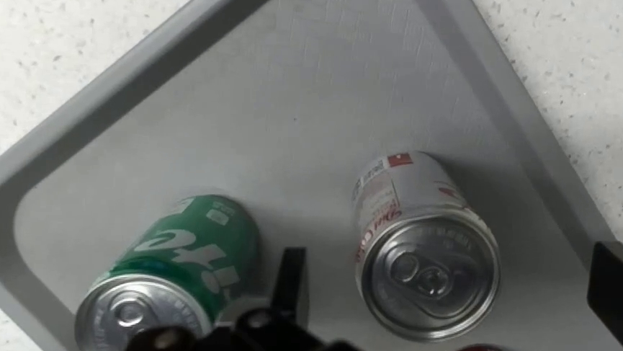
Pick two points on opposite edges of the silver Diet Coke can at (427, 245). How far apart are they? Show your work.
Real size ≈ 5.2 cm
Edge pixels: (357, 248), (496, 244)
Size in the image = √((496 - 357)² + (248 - 244)²) = 139 px
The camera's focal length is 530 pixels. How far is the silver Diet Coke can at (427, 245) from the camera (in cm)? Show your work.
Depth = focal length · real size / size in the image = 530 · 5.2 / 139 = 19.8 cm
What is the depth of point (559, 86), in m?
0.283
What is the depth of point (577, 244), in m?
0.303
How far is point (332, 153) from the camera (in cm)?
29.0
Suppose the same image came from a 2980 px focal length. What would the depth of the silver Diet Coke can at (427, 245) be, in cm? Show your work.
Depth = focal length · real size / size in the image = 2980 · 5.2 / 139 = 111.5 cm
